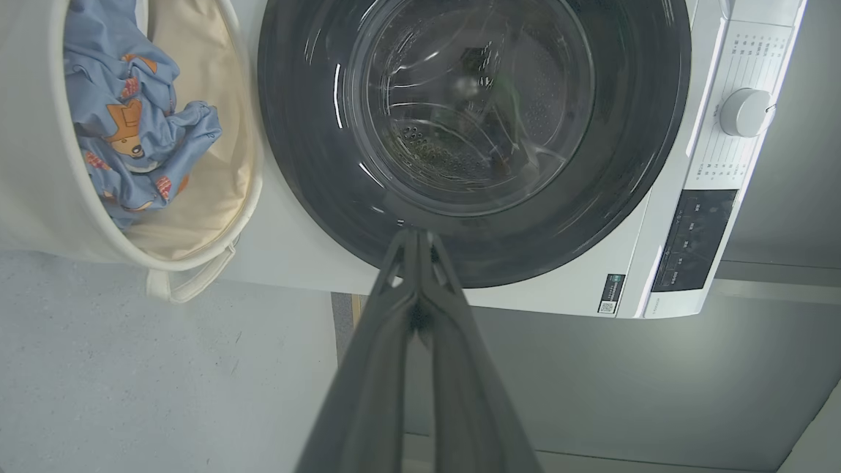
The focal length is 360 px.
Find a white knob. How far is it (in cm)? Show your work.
Position in the image: (746, 116)
Opposite edges: (743, 136), (751, 89)
Apparent size = √((751 − 743)² + (136 − 89)²) = 48 px
Actual size ≈ 5.5 cm
Depth = focal length × actual size / apparent size = 360 × 5.5 / 48 = 41.2 cm
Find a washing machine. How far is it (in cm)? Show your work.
Position in the image: (521, 98)
Opposite edges: (258, 88), (763, 137)
Apparent size = √((763 − 258)² + (137 − 88)²) = 507 px
Actual size ≈ 62.6 cm
Depth = focal length × actual size / apparent size = 360 × 62.6 / 507 = 44.4 cm
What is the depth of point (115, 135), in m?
0.275
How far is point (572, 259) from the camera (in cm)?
48.3
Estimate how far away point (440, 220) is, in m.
0.513
